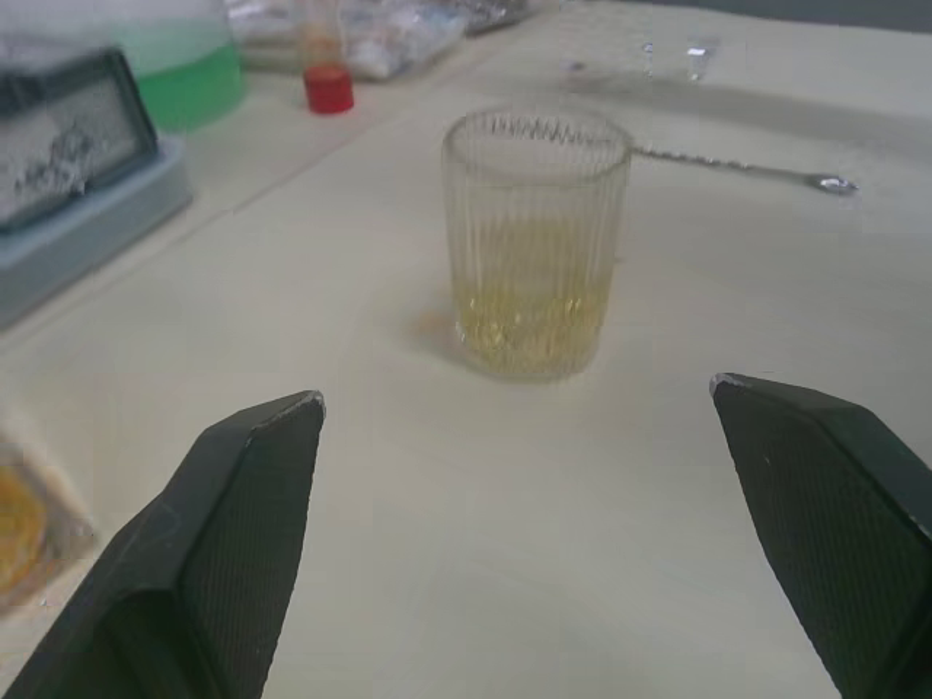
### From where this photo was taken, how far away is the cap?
44.0 cm

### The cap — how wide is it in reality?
3.5 cm

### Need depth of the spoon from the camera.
33.7 cm

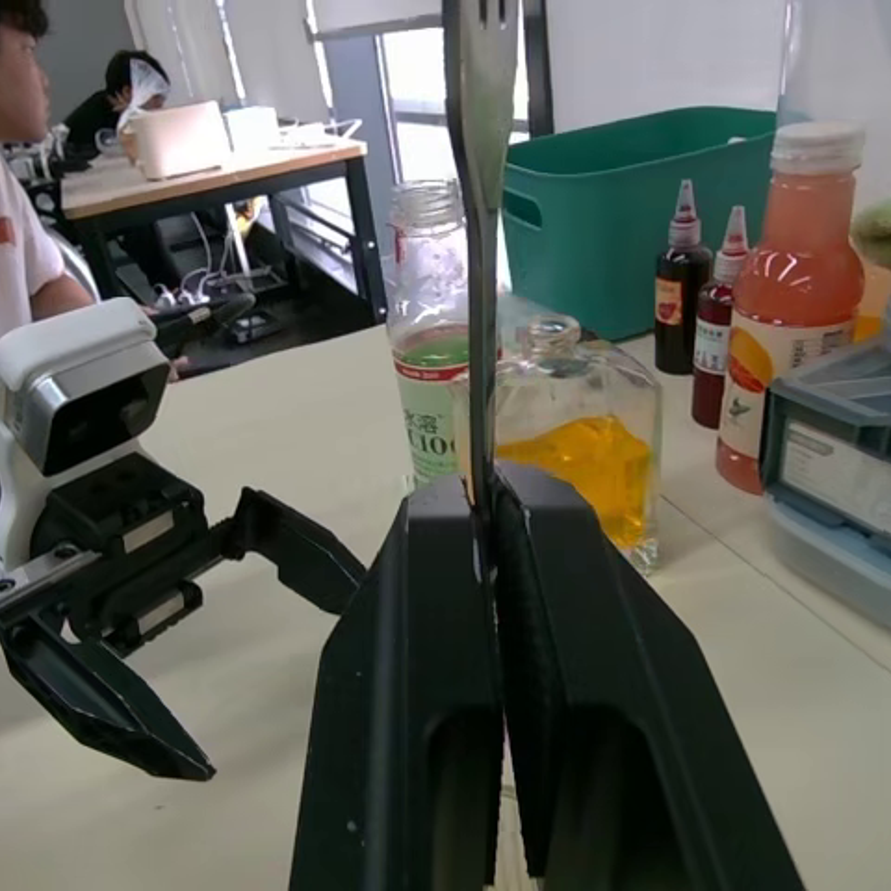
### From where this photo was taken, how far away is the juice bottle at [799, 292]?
37.0 cm

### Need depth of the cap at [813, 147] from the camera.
34.6 cm

